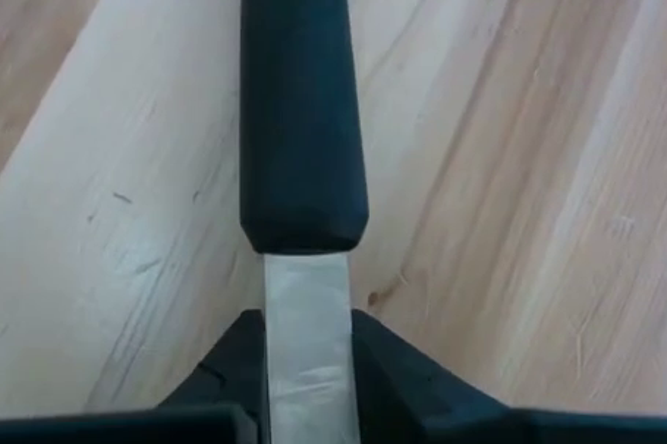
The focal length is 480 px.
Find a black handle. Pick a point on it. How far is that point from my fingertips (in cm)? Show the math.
Where the fingertips would meet: pixel (311, 333), depth ~ 11.0 cm
Black handle: pixel (304, 192), depth ~ 9.1 cm
Forward = object depth - fingertip depth = 9.1 - 11.0 = -1.9 cm
Right of the fingertips ~ -0.3 cm
Down from the fingertips ~ -3.0 cm
Total distance = sqrt(forward**2 + right**2 + down**2) = sqrt((-1.9)**2 + (-0.3)**2 + (-3.0)**2) = 3.6 cm
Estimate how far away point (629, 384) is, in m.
0.12
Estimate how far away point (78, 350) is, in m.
0.11
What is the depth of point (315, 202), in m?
0.09
